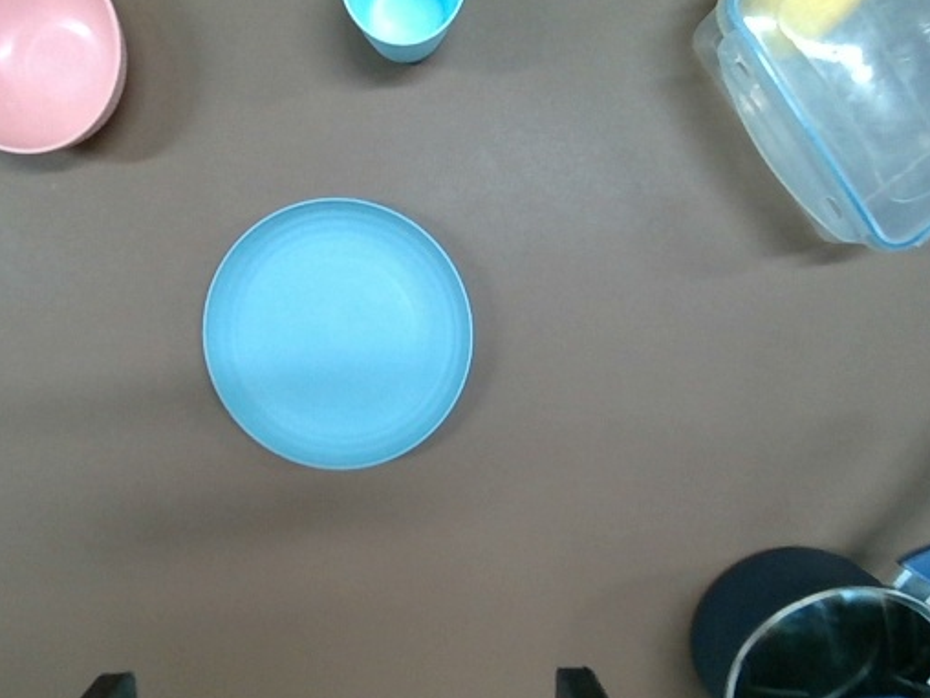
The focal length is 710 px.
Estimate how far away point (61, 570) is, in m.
0.583
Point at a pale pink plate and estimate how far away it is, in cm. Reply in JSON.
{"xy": [19, 55], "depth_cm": 49.3}
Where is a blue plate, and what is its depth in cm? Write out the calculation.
Location: (337, 308)
Edge pixels: (337, 198), (337, 468)
Span in pixels = 468 - 198 = 270 px
Actual span ≈ 20.1 cm
Depth = focal length · actual span / span in pixels = 710 · 20.1 / 270 = 52.9 cm
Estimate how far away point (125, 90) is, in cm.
50.8
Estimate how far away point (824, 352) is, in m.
0.527
